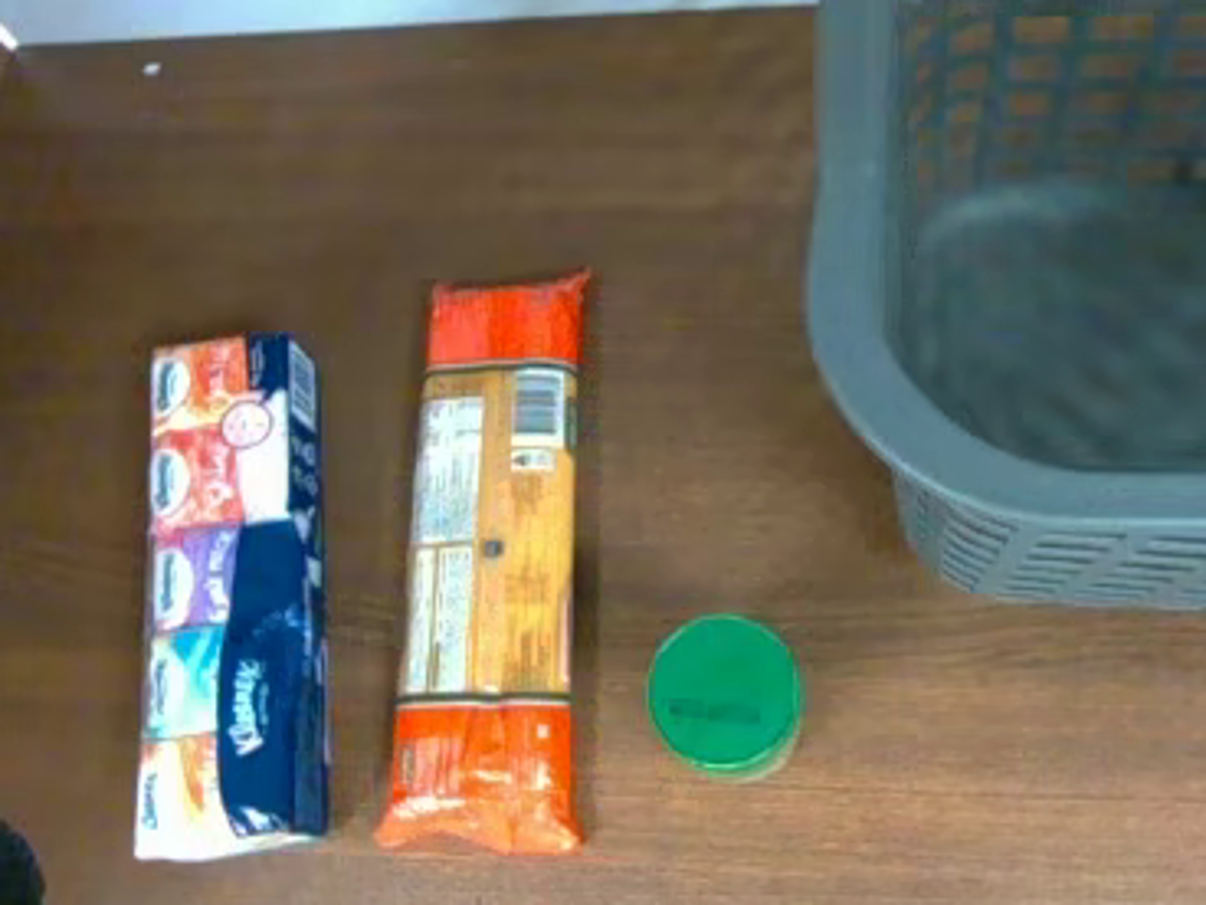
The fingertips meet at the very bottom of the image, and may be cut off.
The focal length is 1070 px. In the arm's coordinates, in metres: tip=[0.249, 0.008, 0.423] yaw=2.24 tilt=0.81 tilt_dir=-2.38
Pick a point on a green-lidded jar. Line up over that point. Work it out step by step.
Green-lidded jar: pixel (725, 693)
Spot straight below the gripper: (794, 892)
Offset right in the image: about -0.026 m
Offset up in the image: about 0.080 m
Image right, in the arm's axes = (cos(yaw), sin(yaw)) = (cos(2.24), sin(2.24)) = (-0.620, 0.784)
Image up, in the arm's axes = (-sin(yaw), cos(yaw)) = (-0.784, -0.620)
Move = offset right * image right + offset up * image up = -0.026 * (-0.620, 0.784) + 0.080 * (-0.784, -0.620) = (-0.047, -0.070) m
New position = tip + move = (0.249, 0.008) + (-0.047, -0.070) = (0.202, -0.062) m
Distance to move = sqrt((-0.047)^2 + (-0.070)^2) = 0.084 m
Lined up to begin with (within 0.02 m)? 0.084 >= 0.02, so no
